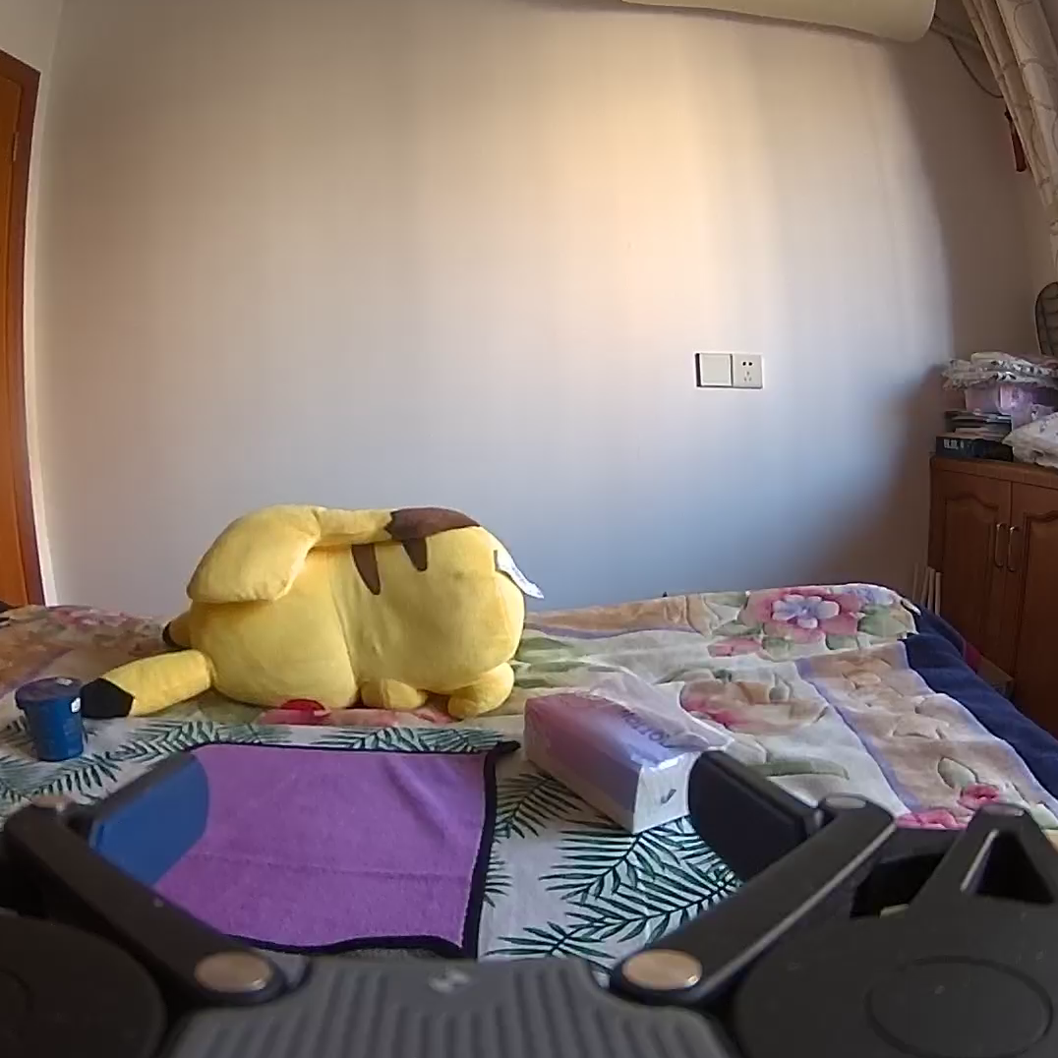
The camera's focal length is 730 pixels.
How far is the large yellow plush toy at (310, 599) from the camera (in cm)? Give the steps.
Actual size ≈ 21.4 cm
Endpoints: (310, 506), (310, 700)
Size in the image = 700 − 506 = 194 px
Distance from the camera = focal length × actual size / size in the image = 730 × 21.4 / 194 = 80.5 cm
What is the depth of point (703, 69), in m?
1.446
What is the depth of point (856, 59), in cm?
136.5
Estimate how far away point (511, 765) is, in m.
0.596
